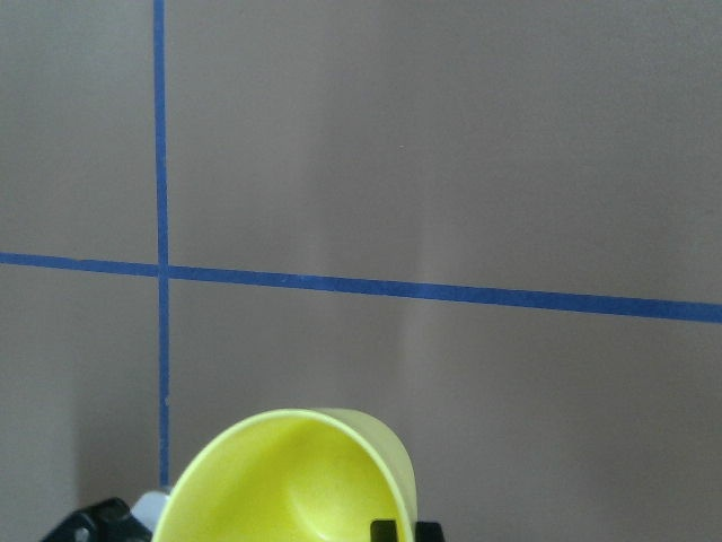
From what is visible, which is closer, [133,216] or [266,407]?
[266,407]

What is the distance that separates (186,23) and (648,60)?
0.308 metres

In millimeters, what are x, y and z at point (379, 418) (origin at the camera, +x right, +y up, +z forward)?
(12, -99, 345)

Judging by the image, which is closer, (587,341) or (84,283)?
(587,341)

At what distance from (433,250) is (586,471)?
15.6 cm

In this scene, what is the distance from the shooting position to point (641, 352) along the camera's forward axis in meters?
0.285

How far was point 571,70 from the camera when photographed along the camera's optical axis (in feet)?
0.944

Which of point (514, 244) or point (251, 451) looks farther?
point (514, 244)

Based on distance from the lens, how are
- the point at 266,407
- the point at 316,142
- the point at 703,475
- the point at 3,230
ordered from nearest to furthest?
the point at 703,475, the point at 316,142, the point at 266,407, the point at 3,230

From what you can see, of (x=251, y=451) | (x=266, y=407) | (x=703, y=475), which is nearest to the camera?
(x=251, y=451)

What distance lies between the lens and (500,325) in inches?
12.29

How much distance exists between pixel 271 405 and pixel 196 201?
0.161 meters

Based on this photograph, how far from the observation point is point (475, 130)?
309mm

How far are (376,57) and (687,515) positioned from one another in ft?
1.051

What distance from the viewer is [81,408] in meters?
0.451

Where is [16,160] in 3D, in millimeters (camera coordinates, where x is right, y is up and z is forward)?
(-306, 96, 460)

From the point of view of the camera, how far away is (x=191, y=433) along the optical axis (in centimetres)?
40.7

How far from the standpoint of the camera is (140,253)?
0.413 meters

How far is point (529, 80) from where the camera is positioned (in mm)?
296

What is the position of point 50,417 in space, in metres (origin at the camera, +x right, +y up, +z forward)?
(-0.280, -0.133, 0.467)

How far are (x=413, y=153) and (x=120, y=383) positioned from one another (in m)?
0.306

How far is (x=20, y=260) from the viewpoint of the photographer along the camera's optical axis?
0.467m

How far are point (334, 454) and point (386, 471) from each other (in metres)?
0.049
